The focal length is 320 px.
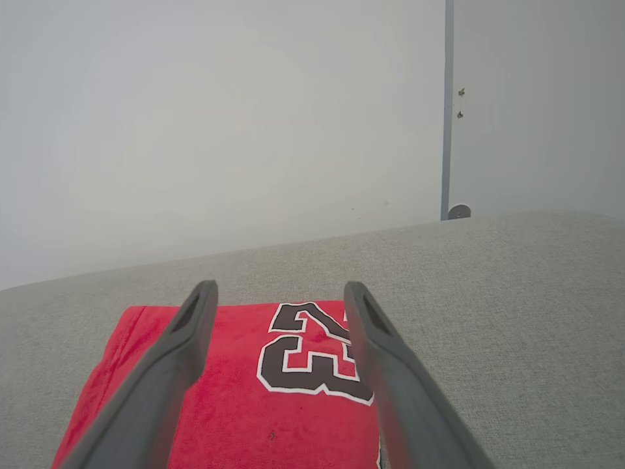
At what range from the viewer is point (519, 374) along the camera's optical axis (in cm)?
24.5

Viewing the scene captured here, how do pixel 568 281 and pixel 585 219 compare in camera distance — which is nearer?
pixel 568 281

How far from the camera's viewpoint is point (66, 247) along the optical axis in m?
0.721

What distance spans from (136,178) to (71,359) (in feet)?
1.362

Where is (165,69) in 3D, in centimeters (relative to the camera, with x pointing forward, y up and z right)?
(53.7, 29.0, -25.8)

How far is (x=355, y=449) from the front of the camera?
0.608ft

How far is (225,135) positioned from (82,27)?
300 millimetres

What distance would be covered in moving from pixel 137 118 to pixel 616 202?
0.942 meters

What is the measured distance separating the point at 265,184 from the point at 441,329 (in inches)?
17.58

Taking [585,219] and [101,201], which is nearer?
[585,219]

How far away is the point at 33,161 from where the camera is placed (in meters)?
0.613

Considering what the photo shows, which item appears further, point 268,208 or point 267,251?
point 268,208

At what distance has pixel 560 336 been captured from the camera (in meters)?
0.269

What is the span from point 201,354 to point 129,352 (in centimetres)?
22.2

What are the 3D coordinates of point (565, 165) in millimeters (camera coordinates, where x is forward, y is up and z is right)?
(638, 129, 467)

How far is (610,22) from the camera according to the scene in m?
0.513

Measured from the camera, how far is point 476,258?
14.67 inches

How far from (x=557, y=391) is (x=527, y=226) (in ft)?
0.827

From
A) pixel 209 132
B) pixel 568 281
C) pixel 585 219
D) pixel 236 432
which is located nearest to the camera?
pixel 236 432

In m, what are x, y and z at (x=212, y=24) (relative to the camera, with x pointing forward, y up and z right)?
(0.506, 0.343, -0.162)

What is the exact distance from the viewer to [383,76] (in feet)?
1.798

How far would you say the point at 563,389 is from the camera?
0.232 meters

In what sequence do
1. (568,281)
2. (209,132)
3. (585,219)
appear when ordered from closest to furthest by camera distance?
(568,281), (585,219), (209,132)
